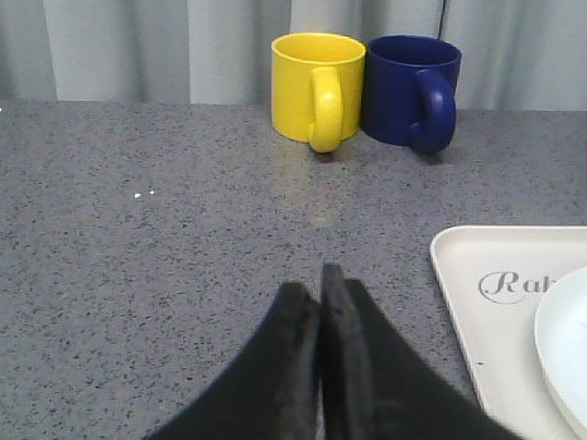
The depth of the point at (x=428, y=294) is 40.4 centimetres.
Between the point at (x=533, y=288) and the point at (x=78, y=415), the nearer to the camera turns out to be the point at (x=78, y=415).
The estimated depth of the point at (x=38, y=24) from the camera is 63.6 centimetres.
